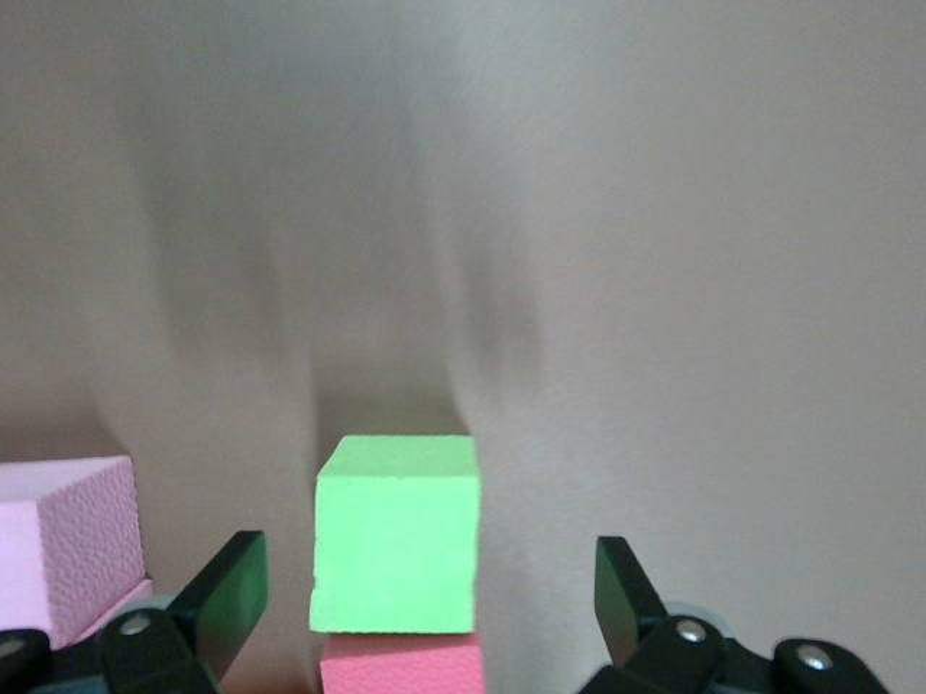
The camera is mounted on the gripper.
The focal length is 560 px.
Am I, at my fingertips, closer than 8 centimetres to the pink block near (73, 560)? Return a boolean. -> False
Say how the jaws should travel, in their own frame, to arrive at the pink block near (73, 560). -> Left 14.1 centimetres, down 2.2 centimetres, forward 4.7 centimetres
